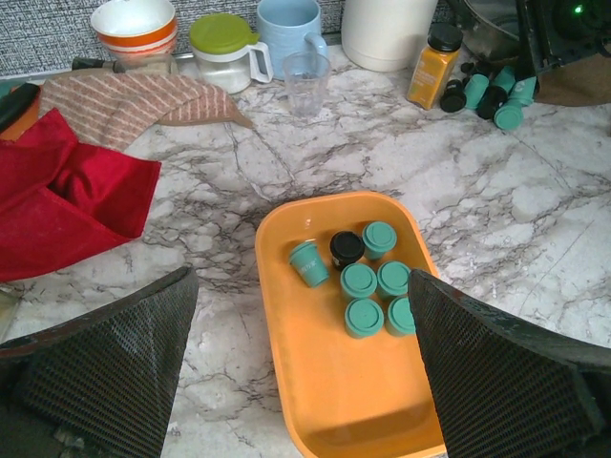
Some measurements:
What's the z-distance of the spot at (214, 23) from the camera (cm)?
The spot at (214, 23) sits about 51.0 cm away.
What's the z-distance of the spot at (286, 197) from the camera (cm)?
The spot at (286, 197) sits about 46.7 cm away.
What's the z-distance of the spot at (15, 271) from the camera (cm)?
The spot at (15, 271) sits about 36.6 cm away.
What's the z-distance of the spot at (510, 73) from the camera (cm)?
The spot at (510, 73) sits about 54.6 cm away.
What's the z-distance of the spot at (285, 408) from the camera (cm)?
The spot at (285, 408) sits about 29.0 cm away.
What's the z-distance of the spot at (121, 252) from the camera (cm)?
The spot at (121, 252) sits about 42.1 cm away.
